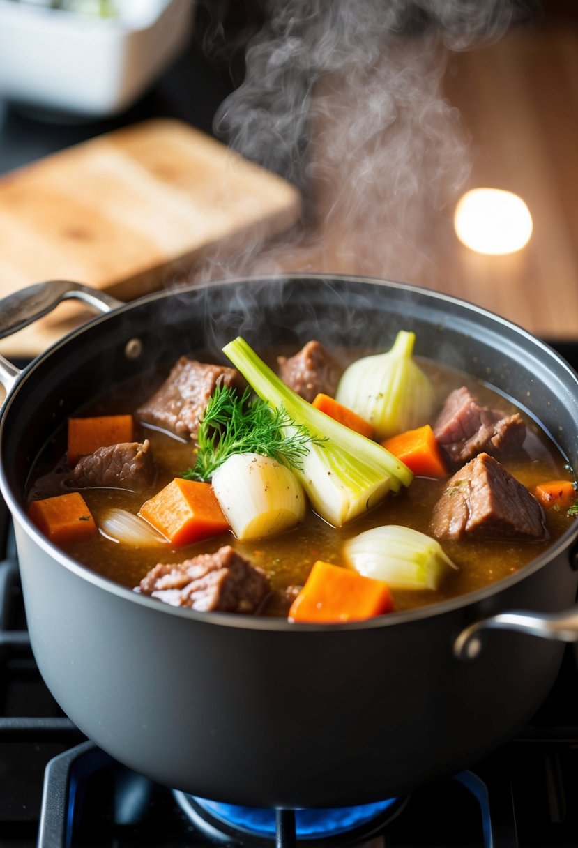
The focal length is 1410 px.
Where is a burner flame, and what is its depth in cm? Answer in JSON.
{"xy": [302, 819], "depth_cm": 59.2}
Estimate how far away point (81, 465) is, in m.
0.633
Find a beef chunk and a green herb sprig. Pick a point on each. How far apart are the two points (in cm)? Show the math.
Beef chunk: pixel (208, 583), depth ≈ 54.5 cm
Green herb sprig: pixel (247, 433), depth ≈ 62.9 cm
Offset across the image ≈ 5.8 cm
Depth offset = 62.9 - 54.5 = 8.4 cm
Distance = √(offset across the image² + depth offset²) = √(5.8² + 8.4²) = 10.2 cm
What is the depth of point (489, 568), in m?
0.591
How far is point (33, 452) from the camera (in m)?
0.645
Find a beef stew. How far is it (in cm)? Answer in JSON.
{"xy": [315, 533], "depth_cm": 60.8}
